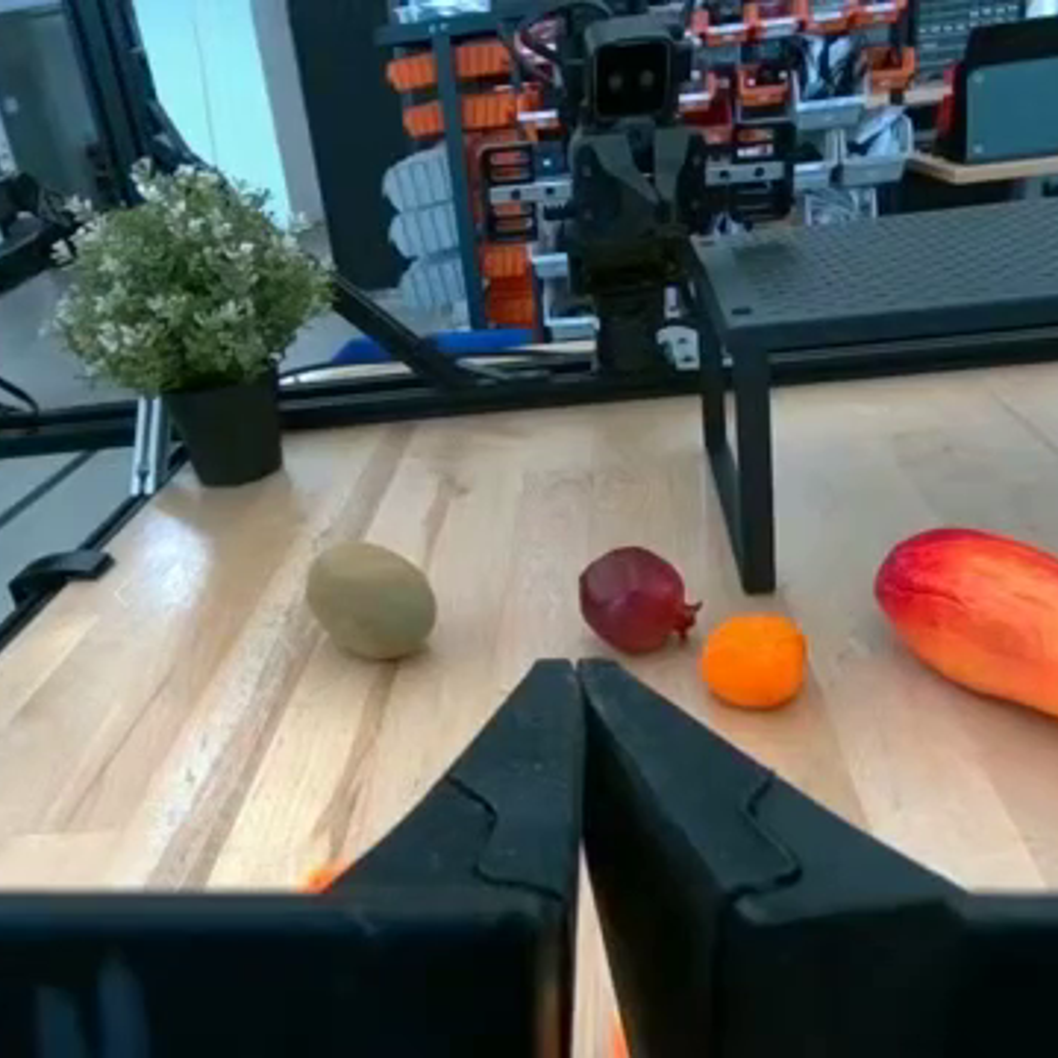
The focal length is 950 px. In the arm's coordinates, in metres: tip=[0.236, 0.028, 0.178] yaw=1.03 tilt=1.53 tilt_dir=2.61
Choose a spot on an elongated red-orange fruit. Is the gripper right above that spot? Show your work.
Elongated red-orange fruit: at (1012, 621)
Spot straight below the gripper: below the image
Error right in the image ≈ 0.171 m
Error up in the image ≈ 0.216 m
Image right, in the arm's axes = (cos(yaw), sin(yaw)) = (cos(1.03), sin(1.03)) = (0.515, 0.857)
Image up, in the arm's axes = (-sin(yaw), cos(yaw)) = (-0.857, 0.515)
Move = error right * image right + error up * image up = 0.171 * (0.515, 0.857) + 0.216 * (-0.857, 0.515) = (-0.097, 0.258) m
Goal = tip + move = (0.236, 0.028) + (-0.097, 0.258) = (0.139, 0.286) m
Length of the move = sqrt((-0.097)^2 + 0.258^2) = 0.276 m
Lined up (within 0.02 m)? 0.276 >= 0.02, so no
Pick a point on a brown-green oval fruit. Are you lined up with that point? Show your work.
Brown-green oval fruit: at (365, 589)
Spot straight below the gripper: below the image
Error right in the image ≈ -0.082 m
Error up in the image ≈ 0.305 m
Image right, in the arm's axes = (cos(yaw), sin(yaw)) = (cos(1.03), sin(1.03)) = (0.515, 0.857)
Image up, in the arm's axes = (-sin(yaw), cos(yaw)) = (-0.857, 0.515)
Move = error right * image right + error up * image up = -0.082 * (0.515, 0.857) + 0.305 * (-0.857, 0.515) = (-0.304, 0.087) m
Goal = tip + move = (0.236, 0.028) + (-0.304, 0.087) = (-0.068, 0.115) m
Length of the move = sqrt((-0.304)^2 + 0.087^2) = 0.316 m
Lined up (within 0.02 m)? 0.316 >= 0.02, so no
